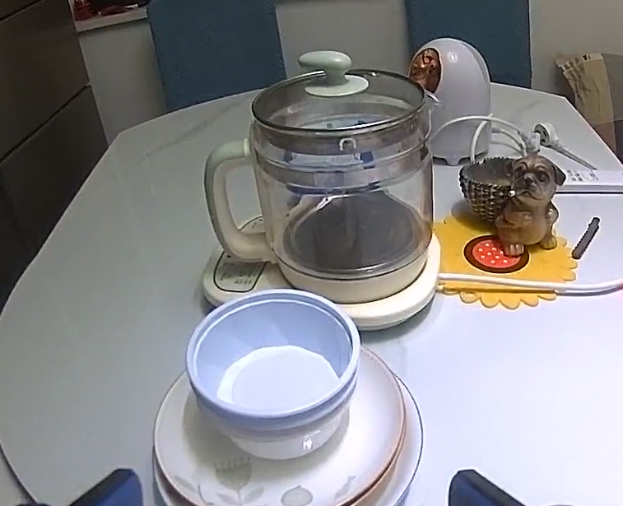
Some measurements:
the surface at column 547, row 33 to the surface at column 328, row 174 depth separation (mm) = 1224
depth to the surface at column 219, row 385 (mm) = 448
distance from the surface at column 104, row 69 to the surface at column 547, row 33 (mm) = 1398
depth of the surface at column 487, row 146 (mm) = 836
